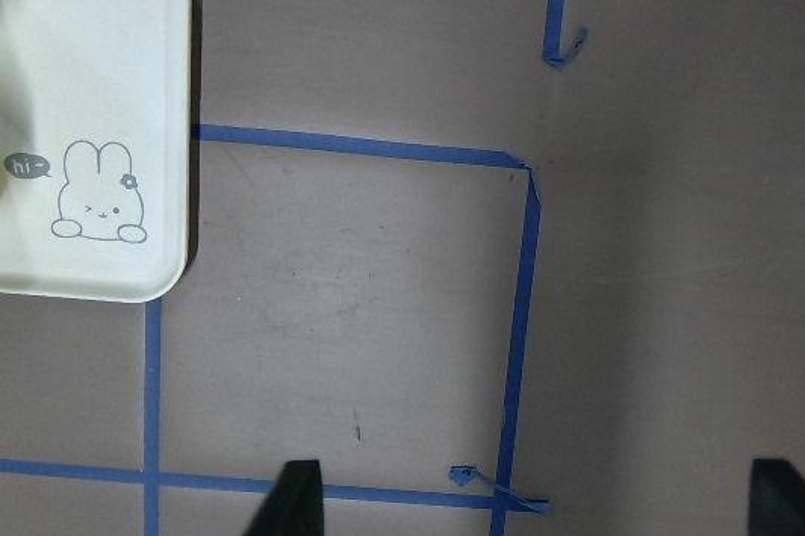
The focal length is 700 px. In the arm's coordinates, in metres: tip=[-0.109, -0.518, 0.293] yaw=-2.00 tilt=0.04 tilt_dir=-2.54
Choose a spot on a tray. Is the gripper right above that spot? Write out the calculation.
Tray: pixel (96, 5)
Spot straight below the gripper: (494, 248)
Offset right in the image: about -0.237 m
Offset up in the image: about 0.157 m
Image right, in the arm's axes = (cos(yaw), sin(yaw)) = (cos(-2.00), sin(-2.00)) = (-0.416, -0.909)
Image up, in the arm's axes = (-sin(yaw), cos(yaw)) = (0.909, -0.416)
Move = offset right * image right + offset up * image up = -0.237 * (-0.416, -0.909) + 0.157 * (0.909, -0.416) = (0.241, 0.150) m
New position = tip + move = (-0.109, -0.518) + (0.241, 0.150) = (0.132, -0.368) m
Distance to move = sqrt(0.241^2 + 0.150^2) = 0.284 m
Lined up (within 0.02 m)? 0.284 >= 0.02, so no
